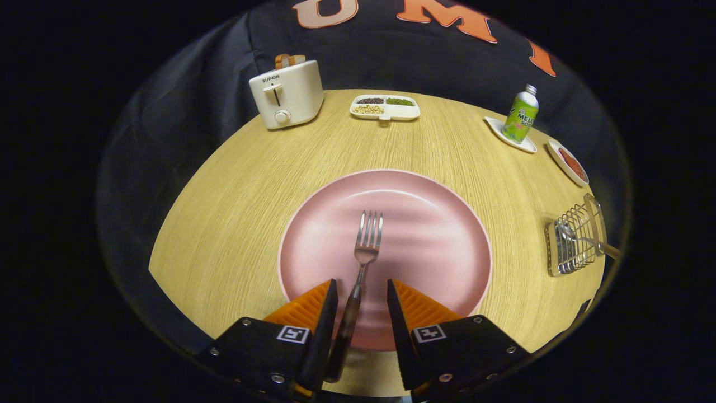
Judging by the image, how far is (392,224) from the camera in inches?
7.89

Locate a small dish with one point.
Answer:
[569,163]

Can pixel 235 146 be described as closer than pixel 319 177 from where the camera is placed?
No

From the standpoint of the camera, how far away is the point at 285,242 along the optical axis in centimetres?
16.3

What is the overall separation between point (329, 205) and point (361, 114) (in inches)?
10.21

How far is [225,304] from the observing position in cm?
14.9

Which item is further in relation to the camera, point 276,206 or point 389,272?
point 276,206

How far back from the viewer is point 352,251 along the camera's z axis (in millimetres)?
184

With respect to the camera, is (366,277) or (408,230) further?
(408,230)

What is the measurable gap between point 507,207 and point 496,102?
0.585 metres

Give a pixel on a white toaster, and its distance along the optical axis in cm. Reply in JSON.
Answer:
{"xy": [288, 93], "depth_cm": 26.2}

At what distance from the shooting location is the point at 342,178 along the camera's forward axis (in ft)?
0.670

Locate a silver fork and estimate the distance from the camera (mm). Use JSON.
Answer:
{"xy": [368, 234], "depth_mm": 193}

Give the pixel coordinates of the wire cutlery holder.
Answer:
(576,238)

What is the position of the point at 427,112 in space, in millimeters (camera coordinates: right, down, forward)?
(161, -278, 380)

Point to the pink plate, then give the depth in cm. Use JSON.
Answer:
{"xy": [436, 234], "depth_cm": 19.0}

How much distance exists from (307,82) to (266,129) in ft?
0.566

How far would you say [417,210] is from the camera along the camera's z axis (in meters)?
0.208

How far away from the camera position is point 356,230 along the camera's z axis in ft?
0.644

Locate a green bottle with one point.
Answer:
(522, 115)

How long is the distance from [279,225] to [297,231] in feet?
0.159

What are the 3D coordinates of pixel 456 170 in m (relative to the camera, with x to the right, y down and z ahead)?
(0.146, -0.068, 0.256)

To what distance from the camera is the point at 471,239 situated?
0.174 meters
